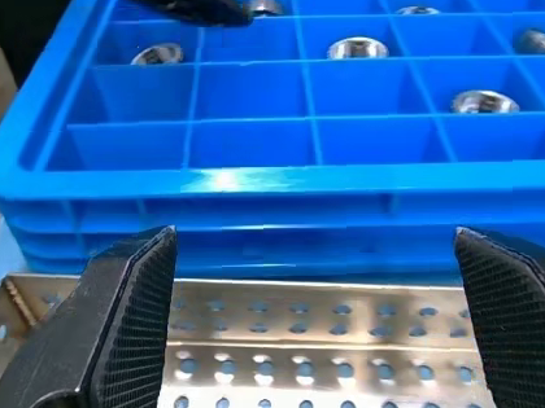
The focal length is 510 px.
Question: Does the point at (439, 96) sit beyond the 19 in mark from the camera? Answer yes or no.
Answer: no

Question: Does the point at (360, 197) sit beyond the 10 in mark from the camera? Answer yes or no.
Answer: no

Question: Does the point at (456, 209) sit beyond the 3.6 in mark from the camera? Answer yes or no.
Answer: yes

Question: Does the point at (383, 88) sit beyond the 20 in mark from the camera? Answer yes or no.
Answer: no

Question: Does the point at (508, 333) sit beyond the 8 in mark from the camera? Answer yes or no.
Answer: no

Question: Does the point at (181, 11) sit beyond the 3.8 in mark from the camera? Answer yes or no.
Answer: yes

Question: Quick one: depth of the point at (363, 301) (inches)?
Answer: ~7.1 in

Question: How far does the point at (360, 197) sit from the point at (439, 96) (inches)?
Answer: ~4.6 in

